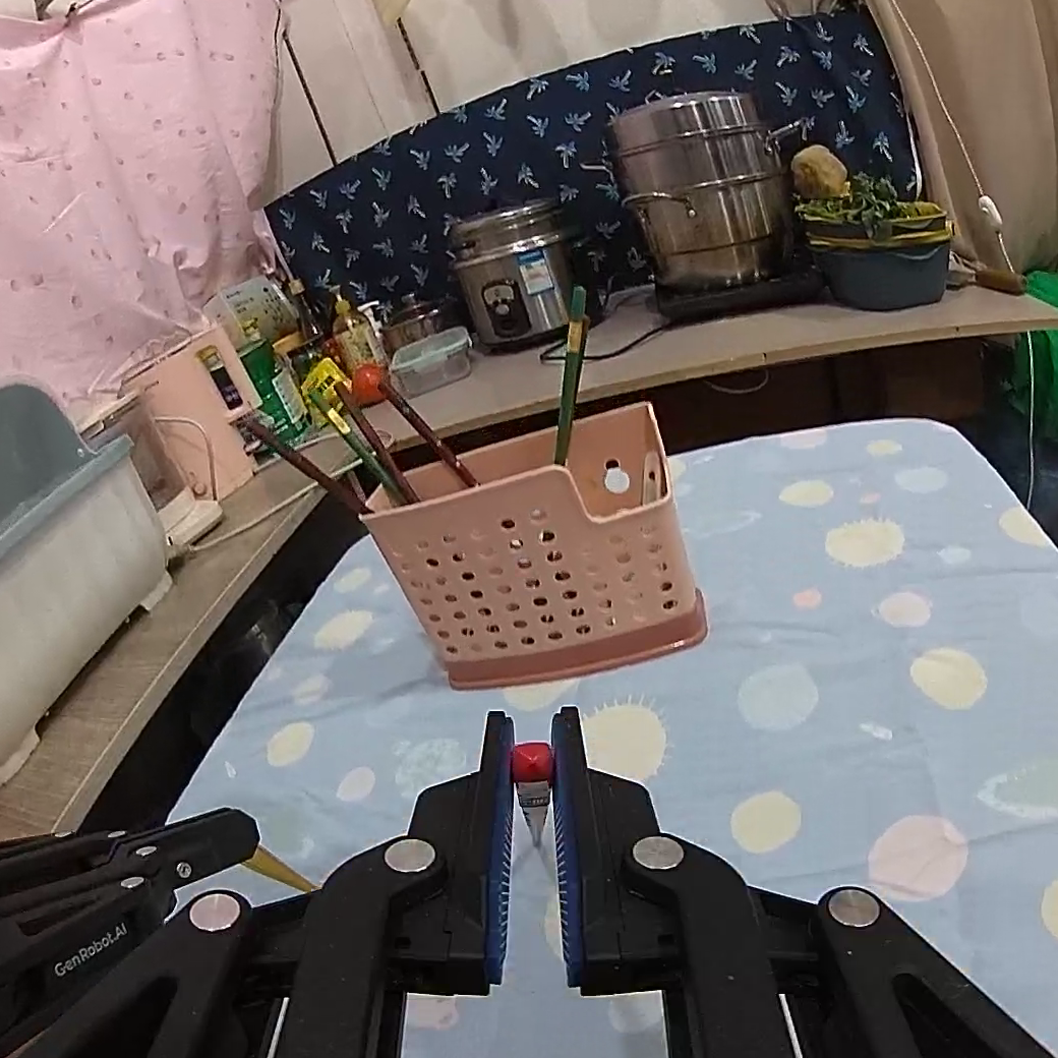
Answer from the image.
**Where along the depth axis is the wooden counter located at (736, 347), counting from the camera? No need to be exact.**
78 cm.

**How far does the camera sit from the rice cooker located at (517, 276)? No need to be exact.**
100 cm.

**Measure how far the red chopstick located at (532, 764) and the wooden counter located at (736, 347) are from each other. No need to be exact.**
80 cm.

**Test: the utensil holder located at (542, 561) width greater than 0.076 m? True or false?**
True.

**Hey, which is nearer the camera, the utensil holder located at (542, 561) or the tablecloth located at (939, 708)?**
The tablecloth.

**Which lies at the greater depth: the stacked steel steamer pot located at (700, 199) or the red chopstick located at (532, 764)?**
The stacked steel steamer pot.

